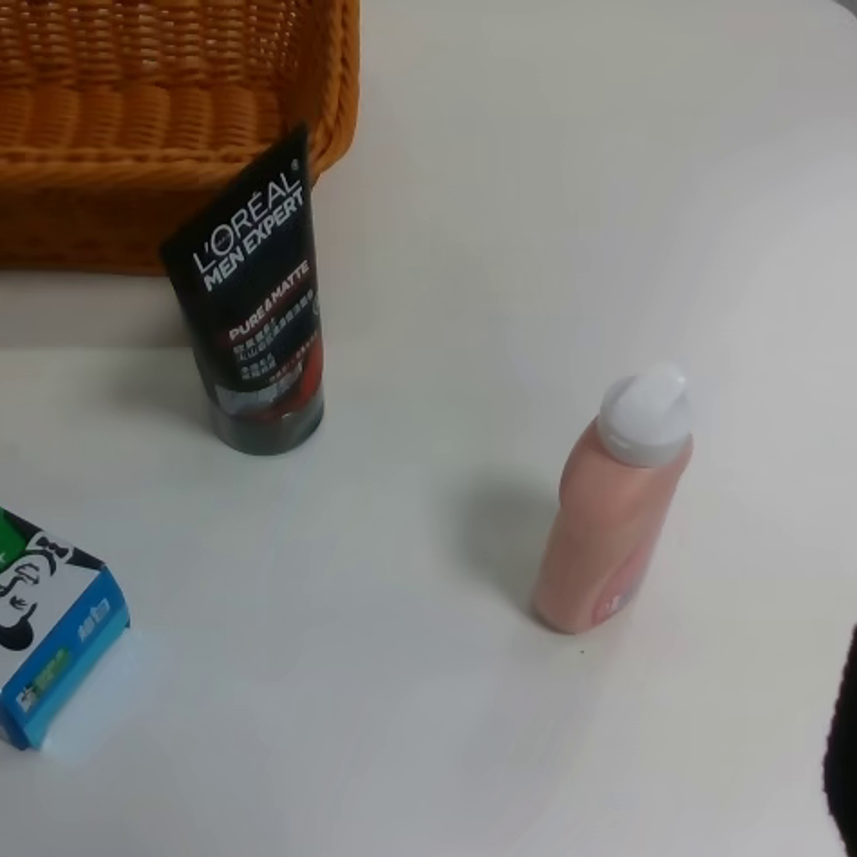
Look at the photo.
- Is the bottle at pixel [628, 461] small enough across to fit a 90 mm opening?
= yes
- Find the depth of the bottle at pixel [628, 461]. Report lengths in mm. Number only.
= 331
